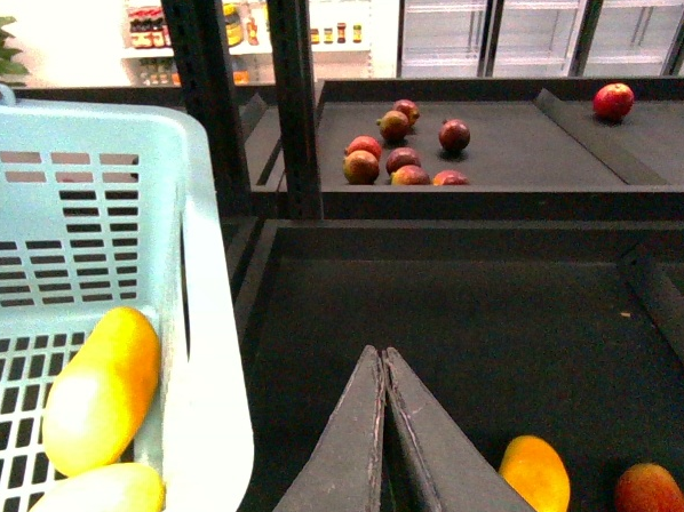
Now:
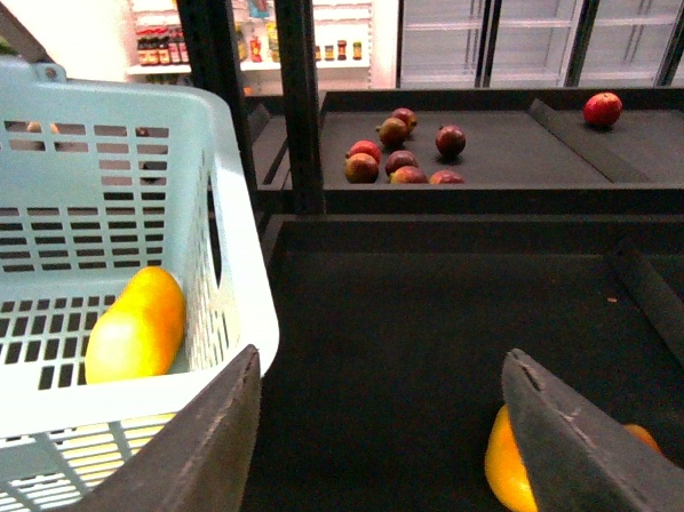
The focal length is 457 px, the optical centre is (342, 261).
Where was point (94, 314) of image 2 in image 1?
[60, 356]
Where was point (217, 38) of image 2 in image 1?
[206, 36]
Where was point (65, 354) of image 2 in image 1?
[25, 407]
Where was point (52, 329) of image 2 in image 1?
[11, 376]
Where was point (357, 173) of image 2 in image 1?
[356, 172]
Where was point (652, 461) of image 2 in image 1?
on the gripper
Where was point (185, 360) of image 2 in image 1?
[160, 414]
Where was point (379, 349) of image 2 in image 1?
hidden
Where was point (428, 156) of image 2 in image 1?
[431, 151]
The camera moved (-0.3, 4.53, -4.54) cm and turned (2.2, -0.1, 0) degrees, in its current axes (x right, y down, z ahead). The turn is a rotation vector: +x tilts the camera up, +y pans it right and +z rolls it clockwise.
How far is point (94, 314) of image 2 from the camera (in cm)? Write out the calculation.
Match in image 1: (60, 356)
Lens distortion: small
With the camera's turn undone = (60, 356) rotated by (-2.2, 0.1, 0) degrees = (59, 374)
Parallax in y = 374 − 314 = 60 px
Pixels from centre = 374 − 261 = 113 px
Depth = (focal length × move down − pixels from centre × move ahead) ÷ parallax = (457 × 4.53 − 113 × (-4.54)) ÷ 60 = (2070.21 − (-513.02)) ÷ 60 = 2583.23 ÷ 60 = 43.1 cm
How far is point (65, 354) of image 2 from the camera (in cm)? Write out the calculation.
Match in image 1: (25, 407)
Lens distortion: small
With the camera's turn undone = (25, 407) rotated by (-2.2, 0.1, 0) degrees = (22, 426)
Parallax in y = 426 − 354 = 72 px
Pixels from centre = 426 − 261 = 165 px
Depth = (focal length × move down − pixels from centre × move ahead) ÷ parallax = (457 × 4.53 − 165 × (-4.54)) ÷ 72 = (2070.21 − (-749.1)) ÷ 72 = 2819.31 ÷ 72 = 39.2 cm
